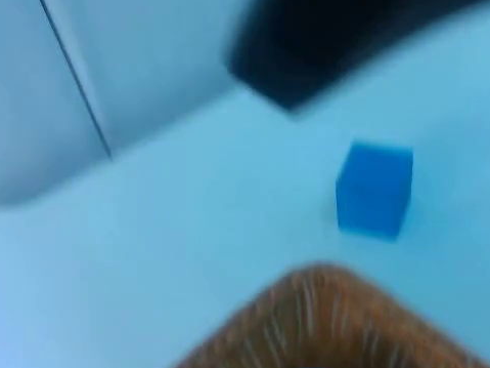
Q1. For my lab report, what is the width of the blue cube at x=374, y=181? No need to be exact.
A1. 2 inches

Q2. Please report the distance between the lens and the blue cube at x=374, y=181. No need to be exact.
A2. 19 inches

